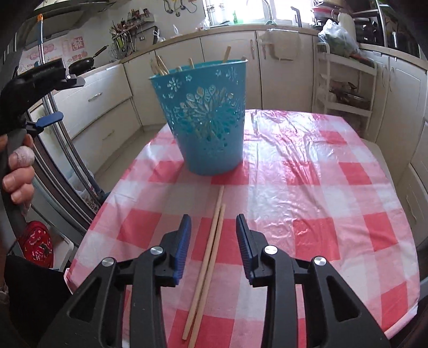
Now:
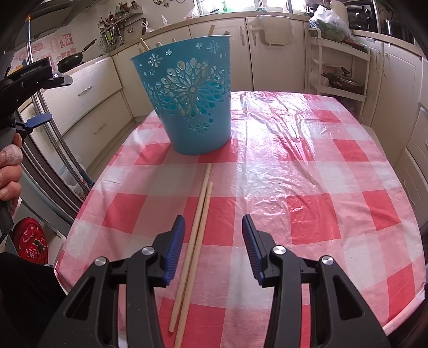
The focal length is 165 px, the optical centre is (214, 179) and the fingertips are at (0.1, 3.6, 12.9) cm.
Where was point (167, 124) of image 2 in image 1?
[182, 145]
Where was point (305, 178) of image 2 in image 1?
[311, 203]
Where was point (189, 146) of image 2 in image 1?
[202, 167]
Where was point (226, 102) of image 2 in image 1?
[240, 127]
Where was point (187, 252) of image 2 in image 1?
[202, 269]
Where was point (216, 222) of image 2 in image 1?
[228, 243]
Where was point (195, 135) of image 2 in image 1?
[209, 157]
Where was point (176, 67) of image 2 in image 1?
[195, 93]
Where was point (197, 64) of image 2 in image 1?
[215, 91]
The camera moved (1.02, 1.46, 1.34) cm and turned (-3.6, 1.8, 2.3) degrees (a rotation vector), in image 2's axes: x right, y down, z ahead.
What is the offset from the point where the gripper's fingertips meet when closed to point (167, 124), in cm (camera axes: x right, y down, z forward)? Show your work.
Match in image 1: (182, 145)
Lens distortion: too large to triangulate
Depth by eye ≈ 20.8 cm
Right of the camera ≈ -6.3 cm
Down from the camera ≈ -7.3 cm
From the fingertips = (right, down, depth) - fingertips = (-6.3, -7.3, 20.8) - (0.1, 3.6, 12.9) = (-6.4, -10.9, 7.9) cm
If I closed now, would that point be between the fingertips? no
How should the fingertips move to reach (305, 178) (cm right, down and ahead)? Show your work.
Match in image 1: (311, 203)
Lens distortion: too large to triangulate
Depth by eye ≈ 17.6 cm
Right of the camera ≈ 10.9 cm
Down from the camera ≈ -0.1 cm
From the fingertips = (right, down, depth) - fingertips = (10.9, -0.1, 17.6) - (0.1, 3.6, 12.9) = (10.8, -3.7, 4.7) cm
If I closed now, would that point be between the fingertips? no
